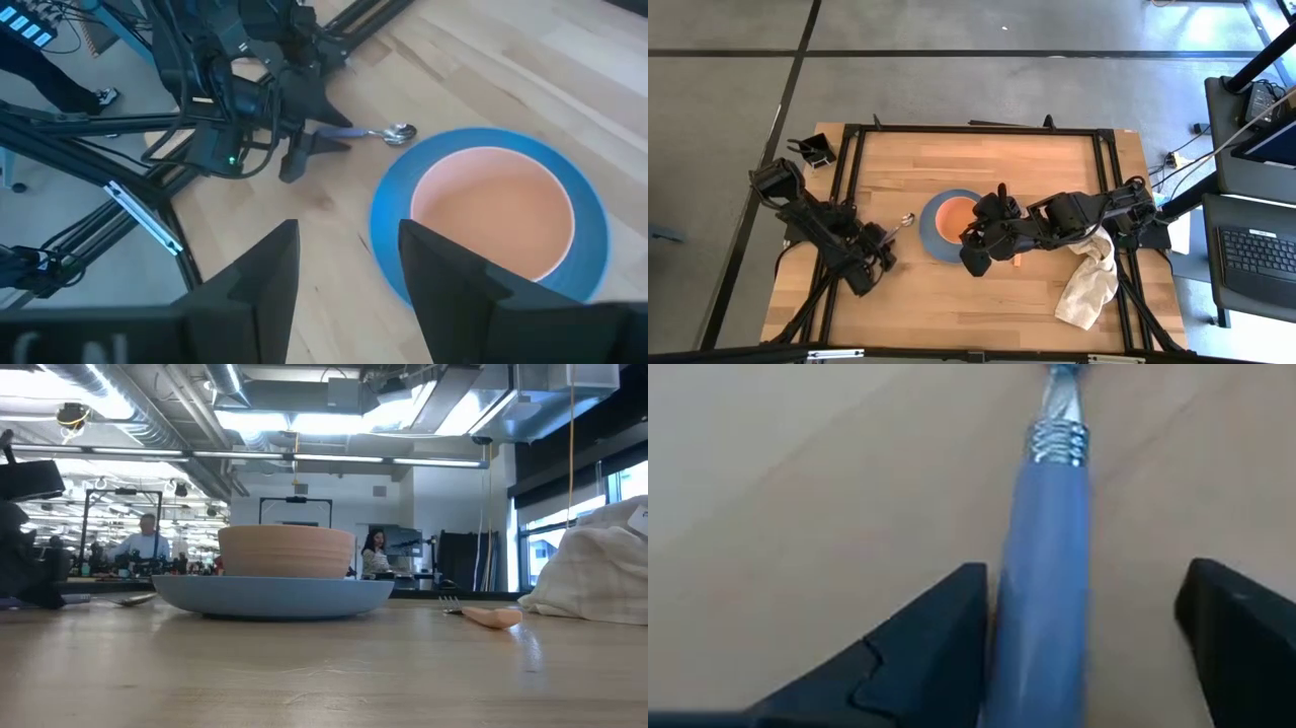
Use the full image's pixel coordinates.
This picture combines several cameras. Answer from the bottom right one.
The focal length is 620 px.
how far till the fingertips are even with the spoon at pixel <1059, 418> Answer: The forward distance from the fingertips along the gripper's pointing direction to the spoon at pixel <1059, 418> is 0.9 inches.
